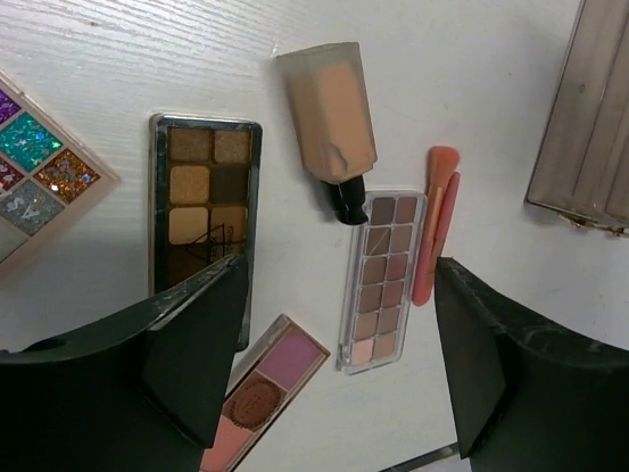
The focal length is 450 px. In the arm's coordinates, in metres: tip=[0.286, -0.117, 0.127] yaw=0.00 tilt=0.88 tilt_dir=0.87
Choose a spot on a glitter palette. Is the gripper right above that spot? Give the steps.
Glitter palette: at (54, 179)
Where the gripper would land: (221, 206)
Gap right in the picture ≈ -0.070 m
Gap up in the picture ≈ 0.021 m
Picture right, in the arm's axes = (cos(yaw), sin(yaw)) = (cos(0.00), sin(0.00)) = (1.000, 0.000)
Picture up, in the arm's axes = (-sin(yaw), cos(yaw)) = (0.000, 1.000)
Move = gap right * picture right + gap up * picture up = -0.070 * (1.000, 0.000) + 0.021 * (0.000, 1.000) = (-0.070, 0.021) m
Goal = tip + move = (0.286, -0.117) + (-0.070, 0.021) = (0.216, -0.096) m
Distance to move = sqrt((-0.070)^2 + 0.021^2) = 0.073 m
Lined up (within 0.02 m)? 0.073 >= 0.02, so no
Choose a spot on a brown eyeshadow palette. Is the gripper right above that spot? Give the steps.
Brown eyeshadow palette: at (206, 158)
Where the gripper would land: (221, 206)
Gap right in the picture ≈ -0.006 m
Gap up in the picture ≈ 0.025 m
Picture right, in the arm's axes = (cos(yaw), sin(yaw)) = (cos(0.00), sin(0.00)) = (1.000, 0.000)
Picture up, in the arm's axes = (-sin(yaw), cos(yaw)) = (0.000, 1.000)
Move = gap right * picture right + gap up * picture up = -0.006 * (1.000, 0.000) + 0.025 * (0.000, 1.000) = (-0.006, 0.025) m
Goal = tip + move = (0.286, -0.117) + (-0.006, 0.025) = (0.280, -0.092) m
Distance to move = sqrt((-0.006)^2 + 0.025^2) = 0.026 m
Lined up (within 0.02 m)? 0.026 >= 0.02, so no
